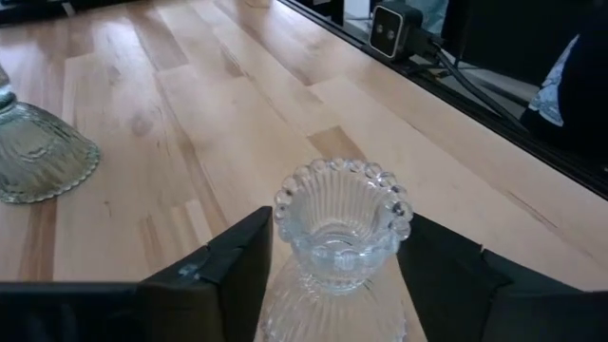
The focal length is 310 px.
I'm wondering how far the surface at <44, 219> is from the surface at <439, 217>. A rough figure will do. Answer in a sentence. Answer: The estimated distance from the surface at <44, 219> to the surface at <439, 217> is 0.33 m.
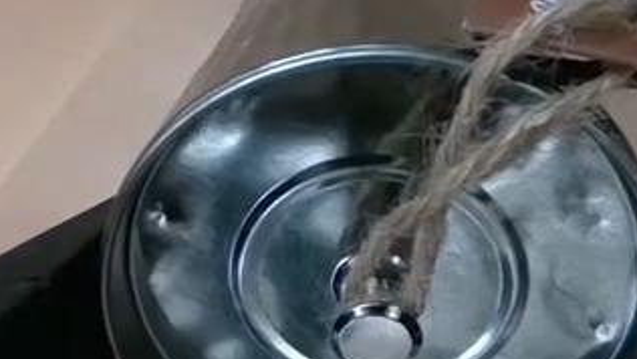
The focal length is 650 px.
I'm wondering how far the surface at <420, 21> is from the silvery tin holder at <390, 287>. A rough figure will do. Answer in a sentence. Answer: The estimated distance from the surface at <420, 21> to the silvery tin holder at <390, 287> is 0.03 m.
